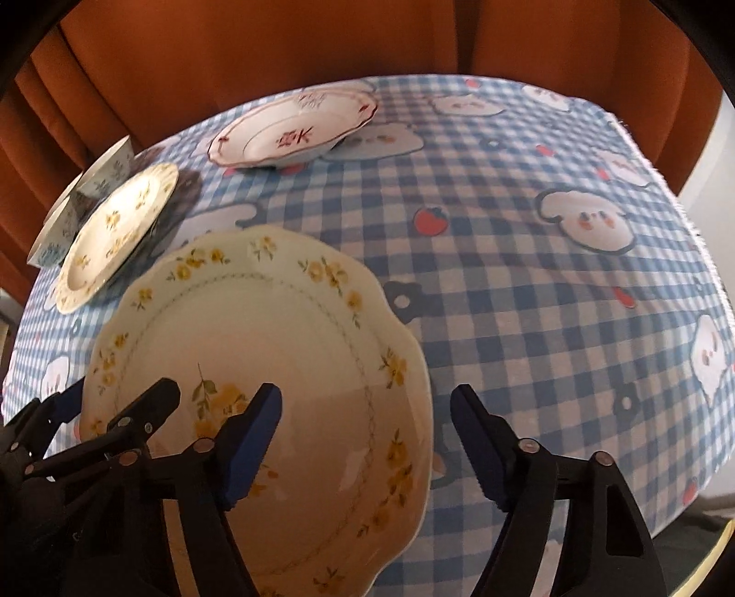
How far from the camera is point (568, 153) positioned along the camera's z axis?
224 millimetres

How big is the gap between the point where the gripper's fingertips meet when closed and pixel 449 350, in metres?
0.049

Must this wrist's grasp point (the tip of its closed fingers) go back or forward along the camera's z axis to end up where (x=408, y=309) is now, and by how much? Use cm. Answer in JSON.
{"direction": "forward", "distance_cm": 2.8}

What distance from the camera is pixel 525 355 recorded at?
0.450ft

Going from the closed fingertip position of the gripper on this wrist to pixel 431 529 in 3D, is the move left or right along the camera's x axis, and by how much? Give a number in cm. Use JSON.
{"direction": "right", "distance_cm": 3.1}

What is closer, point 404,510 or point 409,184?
point 404,510

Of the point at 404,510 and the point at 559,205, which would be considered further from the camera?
the point at 559,205

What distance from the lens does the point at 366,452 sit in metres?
0.111

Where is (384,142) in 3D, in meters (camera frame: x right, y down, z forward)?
(0.018, -0.170, 0.241)

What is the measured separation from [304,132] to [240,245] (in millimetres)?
189

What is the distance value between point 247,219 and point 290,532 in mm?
219

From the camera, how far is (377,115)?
273 millimetres

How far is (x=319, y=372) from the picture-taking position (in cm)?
13.3

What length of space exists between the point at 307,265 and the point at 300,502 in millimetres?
117

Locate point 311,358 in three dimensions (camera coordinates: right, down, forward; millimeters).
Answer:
(-26, 21, 136)

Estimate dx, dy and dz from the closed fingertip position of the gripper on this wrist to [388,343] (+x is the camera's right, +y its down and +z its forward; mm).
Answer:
(8, -25, -14)

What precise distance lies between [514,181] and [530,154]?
0.068 metres

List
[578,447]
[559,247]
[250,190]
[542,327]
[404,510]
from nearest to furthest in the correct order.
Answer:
[404,510] < [578,447] < [542,327] < [559,247] < [250,190]

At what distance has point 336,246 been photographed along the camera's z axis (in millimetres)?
183

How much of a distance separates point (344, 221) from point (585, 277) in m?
0.178

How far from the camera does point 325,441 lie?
120 millimetres

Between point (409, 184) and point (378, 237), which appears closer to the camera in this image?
point (378, 237)

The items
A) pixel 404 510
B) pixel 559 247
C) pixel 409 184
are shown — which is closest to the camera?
pixel 404 510

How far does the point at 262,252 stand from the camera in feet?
0.490

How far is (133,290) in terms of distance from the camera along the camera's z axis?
14.3cm

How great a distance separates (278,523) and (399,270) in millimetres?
156

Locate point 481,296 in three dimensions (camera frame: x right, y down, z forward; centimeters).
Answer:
(6.8, -1.1, 15.6)
